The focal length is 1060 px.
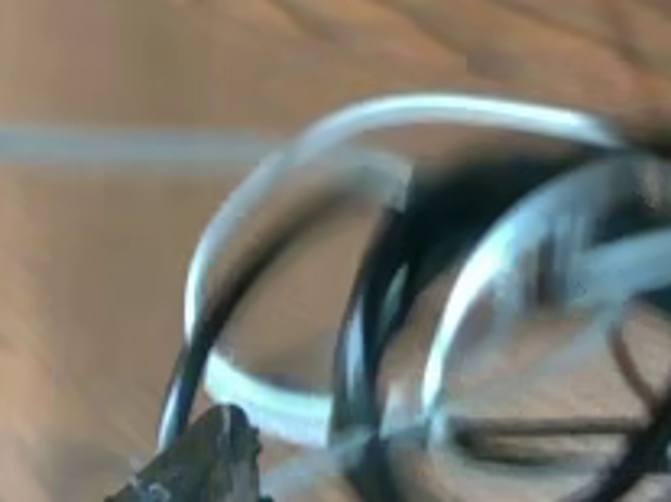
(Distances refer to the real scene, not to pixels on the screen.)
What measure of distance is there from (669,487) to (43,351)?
326 mm

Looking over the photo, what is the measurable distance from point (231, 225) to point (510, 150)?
136 millimetres

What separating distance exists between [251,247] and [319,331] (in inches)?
1.93

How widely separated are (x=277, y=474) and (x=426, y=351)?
0.083 metres

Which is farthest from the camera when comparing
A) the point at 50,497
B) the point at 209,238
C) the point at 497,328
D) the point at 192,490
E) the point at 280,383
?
the point at 50,497

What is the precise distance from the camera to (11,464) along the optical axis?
0.526m

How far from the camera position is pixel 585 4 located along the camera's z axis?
0.286 m

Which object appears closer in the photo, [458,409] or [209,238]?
[458,409]

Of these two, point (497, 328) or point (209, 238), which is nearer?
point (497, 328)

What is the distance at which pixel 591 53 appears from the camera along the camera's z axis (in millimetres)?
284

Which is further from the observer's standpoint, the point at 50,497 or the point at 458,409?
the point at 50,497

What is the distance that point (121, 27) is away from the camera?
47.5cm

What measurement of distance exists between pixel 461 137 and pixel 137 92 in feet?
0.623

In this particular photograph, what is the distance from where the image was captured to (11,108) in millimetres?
549

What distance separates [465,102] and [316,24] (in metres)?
0.081

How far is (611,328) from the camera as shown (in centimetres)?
27.8

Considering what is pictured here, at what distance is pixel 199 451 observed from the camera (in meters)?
0.095

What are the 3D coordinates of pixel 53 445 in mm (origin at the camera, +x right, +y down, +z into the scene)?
(-122, 84, 496)

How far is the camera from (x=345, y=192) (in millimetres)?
358

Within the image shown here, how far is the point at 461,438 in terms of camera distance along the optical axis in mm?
316

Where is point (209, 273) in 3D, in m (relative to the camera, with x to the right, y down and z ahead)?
(-0.047, 0.008, 0.414)

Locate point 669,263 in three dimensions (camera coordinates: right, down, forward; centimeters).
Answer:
(8.2, 0.3, 25.2)

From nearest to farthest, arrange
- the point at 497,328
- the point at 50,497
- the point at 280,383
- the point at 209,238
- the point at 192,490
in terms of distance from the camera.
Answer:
the point at 192,490 → the point at 497,328 → the point at 280,383 → the point at 209,238 → the point at 50,497
